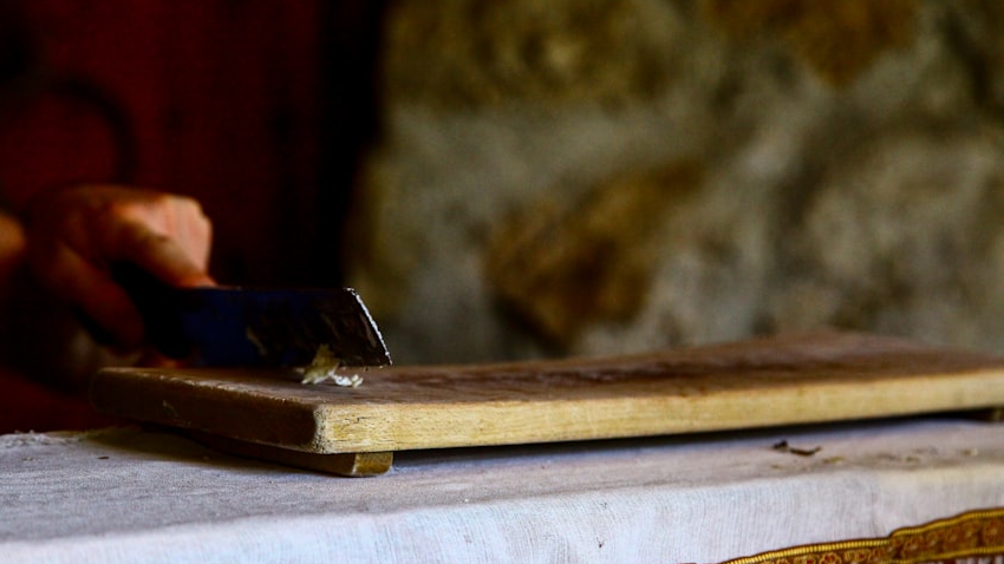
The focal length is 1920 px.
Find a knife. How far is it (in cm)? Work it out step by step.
Position in the image: (254, 323)
Edge pixels: (138, 309), (382, 338)
Apparent span = √((382 − 138)² + (338 − 309)²) = 246 px
Physical span ≈ 15.3 cm
Distance = focal length × physical span ÷ apparent span = 1920 × 15.3 ÷ 246 = 119.4 cm
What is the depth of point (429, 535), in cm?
98.6
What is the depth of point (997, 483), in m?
1.147
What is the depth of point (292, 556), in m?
0.954
